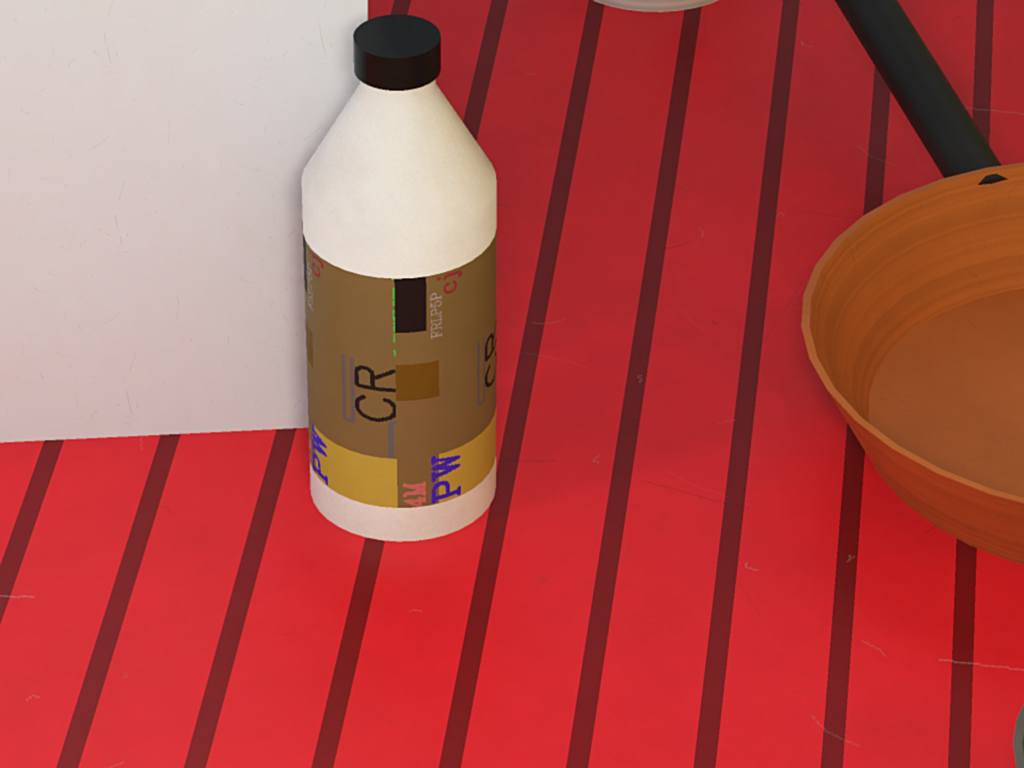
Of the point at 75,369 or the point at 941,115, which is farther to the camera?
the point at 941,115

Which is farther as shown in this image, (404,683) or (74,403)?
(74,403)

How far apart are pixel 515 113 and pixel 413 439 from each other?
12.04 inches

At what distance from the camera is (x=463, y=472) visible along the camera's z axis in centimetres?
148.0

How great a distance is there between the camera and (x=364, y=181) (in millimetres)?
1412

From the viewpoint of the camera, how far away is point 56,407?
1.53 meters

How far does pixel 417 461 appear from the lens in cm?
146.7

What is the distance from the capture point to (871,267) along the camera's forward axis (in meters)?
1.58

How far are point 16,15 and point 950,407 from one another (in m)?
0.38

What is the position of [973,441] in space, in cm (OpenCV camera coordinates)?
(17.2, 2.1, 153.2)

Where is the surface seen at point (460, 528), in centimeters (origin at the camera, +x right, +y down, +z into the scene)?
(-1.9, 5.2, 149.3)

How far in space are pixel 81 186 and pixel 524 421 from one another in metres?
0.20

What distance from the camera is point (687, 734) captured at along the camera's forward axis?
1398 millimetres

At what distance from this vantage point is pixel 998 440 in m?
1.53

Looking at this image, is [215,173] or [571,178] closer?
[215,173]

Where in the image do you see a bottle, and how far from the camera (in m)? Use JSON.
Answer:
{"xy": [400, 299], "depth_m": 1.427}

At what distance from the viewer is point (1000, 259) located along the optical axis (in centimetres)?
161.5

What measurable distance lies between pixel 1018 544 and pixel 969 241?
0.18 meters
